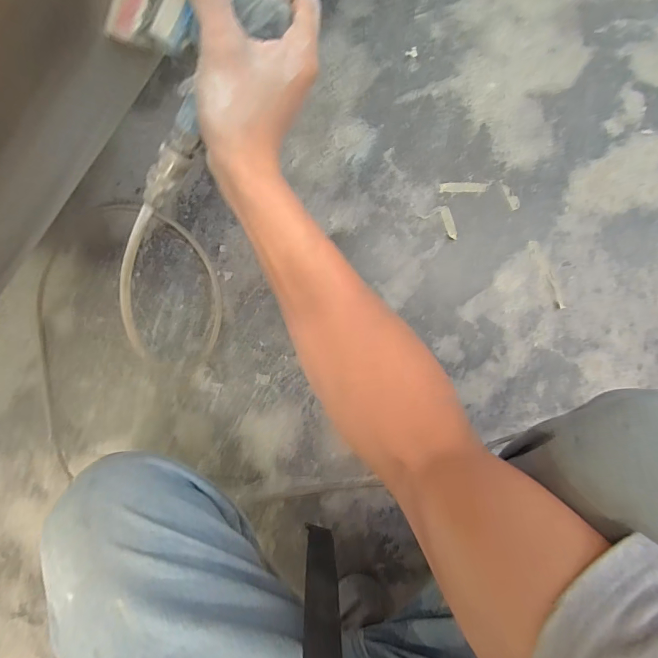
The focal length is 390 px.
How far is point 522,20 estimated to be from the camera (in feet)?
1.760

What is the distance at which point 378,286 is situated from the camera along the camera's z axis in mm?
604

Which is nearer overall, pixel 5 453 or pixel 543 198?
pixel 543 198

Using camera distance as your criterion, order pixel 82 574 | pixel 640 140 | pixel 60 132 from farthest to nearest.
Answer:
pixel 640 140 > pixel 82 574 > pixel 60 132

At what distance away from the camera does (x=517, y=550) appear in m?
0.205

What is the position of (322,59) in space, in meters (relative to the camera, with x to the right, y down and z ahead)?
(-0.007, -0.423, 0.587)

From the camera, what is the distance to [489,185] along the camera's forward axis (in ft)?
1.842

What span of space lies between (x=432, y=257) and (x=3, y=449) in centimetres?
78.1

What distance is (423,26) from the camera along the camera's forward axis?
0.558 metres

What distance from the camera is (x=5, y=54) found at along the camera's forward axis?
0.228 meters

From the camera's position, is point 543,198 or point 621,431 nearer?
point 621,431

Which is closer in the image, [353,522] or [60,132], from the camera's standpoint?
[60,132]

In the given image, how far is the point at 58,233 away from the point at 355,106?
0.531 meters

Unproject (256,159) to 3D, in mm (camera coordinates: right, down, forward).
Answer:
(-46, -112, 254)

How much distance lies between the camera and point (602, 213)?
0.533 metres

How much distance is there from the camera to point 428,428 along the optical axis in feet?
0.877

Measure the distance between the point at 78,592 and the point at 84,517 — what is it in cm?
5.8

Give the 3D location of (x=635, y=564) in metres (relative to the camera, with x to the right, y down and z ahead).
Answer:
(0.143, 0.108, 0.177)

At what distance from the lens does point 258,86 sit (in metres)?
0.236

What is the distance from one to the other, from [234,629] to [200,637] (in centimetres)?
2.8

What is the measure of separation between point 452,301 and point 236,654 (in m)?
0.472

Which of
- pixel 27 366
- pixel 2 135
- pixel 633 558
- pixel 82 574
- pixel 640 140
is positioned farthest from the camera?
pixel 27 366

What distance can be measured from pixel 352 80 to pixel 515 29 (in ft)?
0.838
